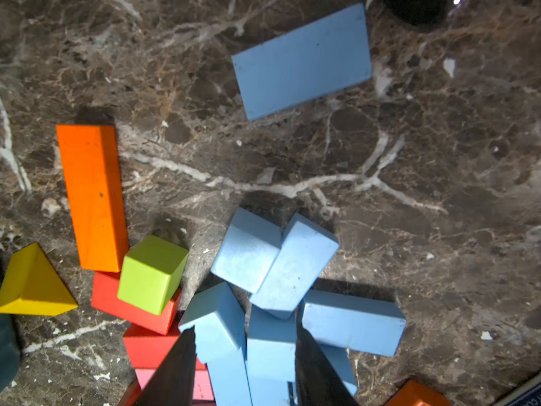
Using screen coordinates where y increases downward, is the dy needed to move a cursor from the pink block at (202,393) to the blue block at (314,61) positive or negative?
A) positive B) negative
B)
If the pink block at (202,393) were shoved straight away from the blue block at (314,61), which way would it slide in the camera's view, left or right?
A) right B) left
B)
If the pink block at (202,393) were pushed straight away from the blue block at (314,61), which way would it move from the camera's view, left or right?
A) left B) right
A)
